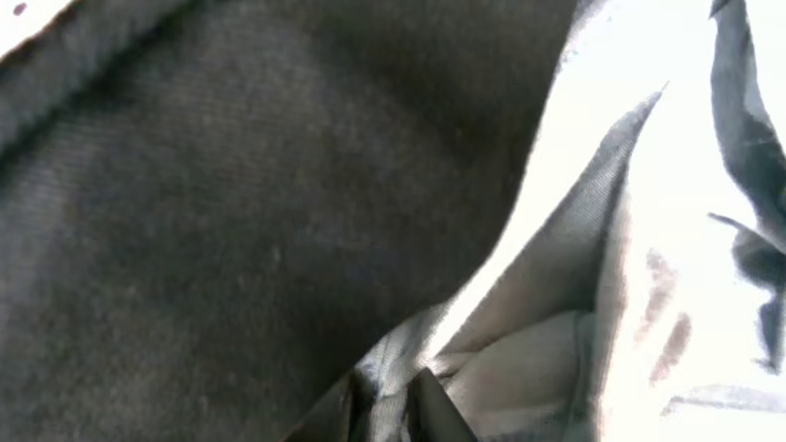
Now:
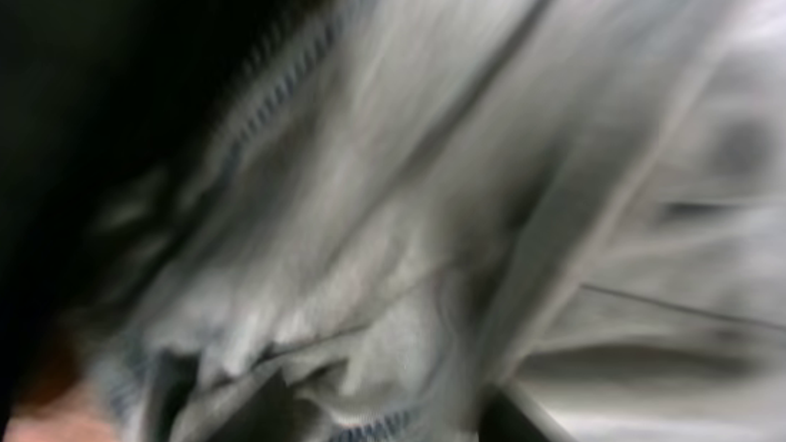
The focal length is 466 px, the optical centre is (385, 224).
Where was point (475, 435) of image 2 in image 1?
on the gripper
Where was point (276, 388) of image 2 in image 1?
on the gripper
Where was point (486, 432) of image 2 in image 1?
on the gripper
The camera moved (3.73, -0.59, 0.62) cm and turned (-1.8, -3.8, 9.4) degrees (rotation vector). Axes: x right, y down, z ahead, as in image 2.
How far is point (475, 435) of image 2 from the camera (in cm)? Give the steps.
In image 1: it moves with the camera, so can't triangulate
Depth by eye ≈ 8.0 cm
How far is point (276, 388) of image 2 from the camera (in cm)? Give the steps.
In image 1: it moves with the camera, so can't triangulate
Depth by eye ≈ 8.1 cm
